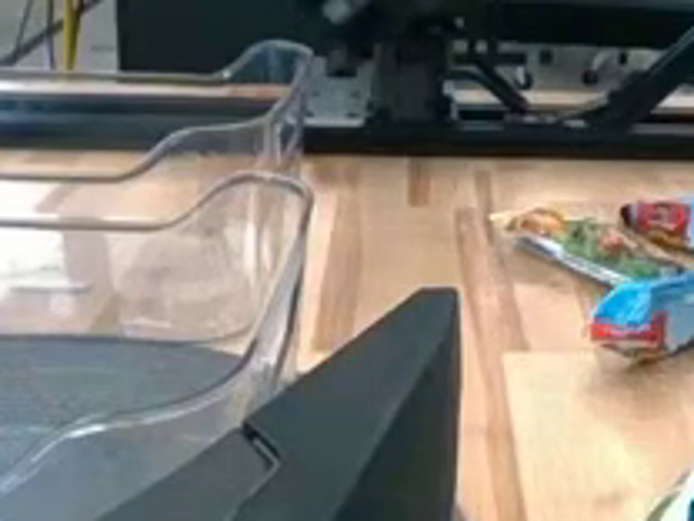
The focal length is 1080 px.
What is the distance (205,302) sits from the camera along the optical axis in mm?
513

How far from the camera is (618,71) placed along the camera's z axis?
0.77m

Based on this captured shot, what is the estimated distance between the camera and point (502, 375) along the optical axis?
1.379 feet

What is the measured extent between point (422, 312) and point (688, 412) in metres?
0.32

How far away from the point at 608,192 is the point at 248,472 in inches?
23.27

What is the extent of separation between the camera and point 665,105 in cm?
75.5

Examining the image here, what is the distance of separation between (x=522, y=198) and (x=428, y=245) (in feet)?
0.31

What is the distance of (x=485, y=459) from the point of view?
0.37 meters

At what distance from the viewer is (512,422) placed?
1.286ft

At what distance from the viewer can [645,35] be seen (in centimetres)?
77.4

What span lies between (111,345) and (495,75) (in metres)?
0.38

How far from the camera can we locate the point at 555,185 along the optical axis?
63.3cm

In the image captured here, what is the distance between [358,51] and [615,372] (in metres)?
0.36

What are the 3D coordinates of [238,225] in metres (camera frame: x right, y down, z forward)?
(-0.050, -0.018, 0.533)

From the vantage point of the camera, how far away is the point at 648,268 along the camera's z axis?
529 millimetres

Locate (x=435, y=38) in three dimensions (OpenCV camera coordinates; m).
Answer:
(0.057, -0.143, 0.690)

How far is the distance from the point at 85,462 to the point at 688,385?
21.7cm

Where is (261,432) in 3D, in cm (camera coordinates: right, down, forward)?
(-0.5, 1.2, 7.7)
